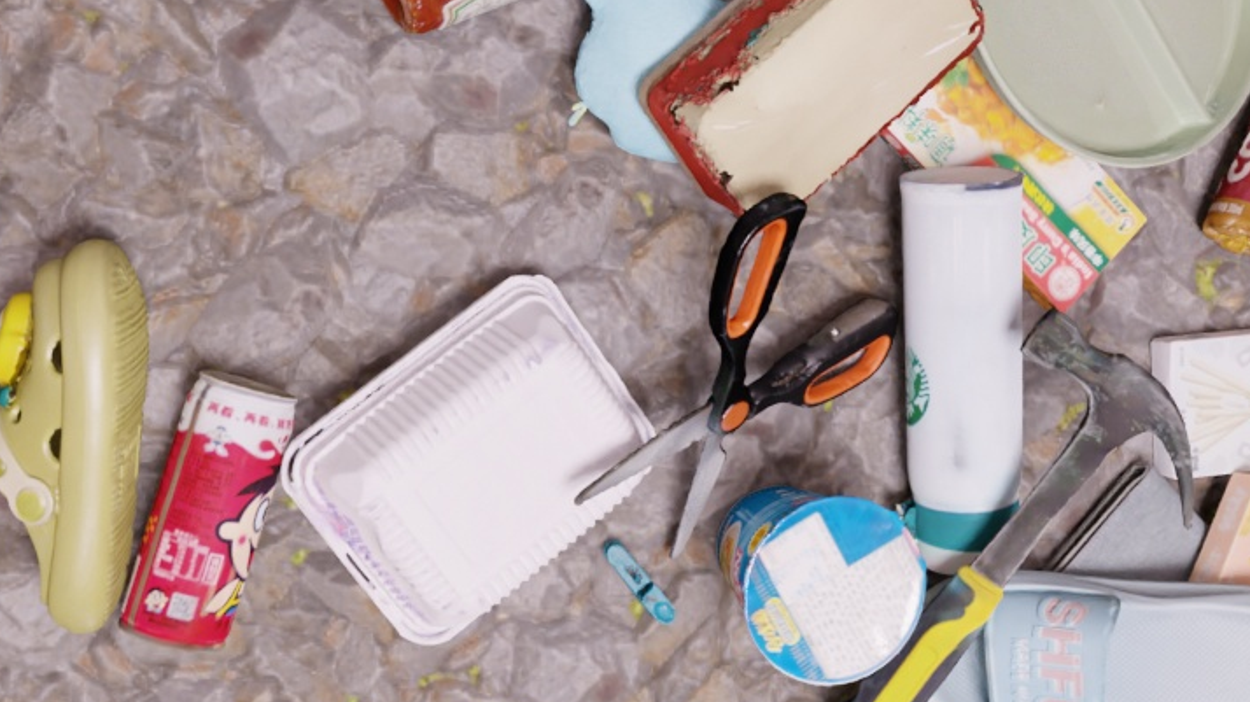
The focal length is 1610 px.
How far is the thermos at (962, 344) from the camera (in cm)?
89.0
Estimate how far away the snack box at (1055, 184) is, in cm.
92.0
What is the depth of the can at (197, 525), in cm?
80.1
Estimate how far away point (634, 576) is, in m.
0.878
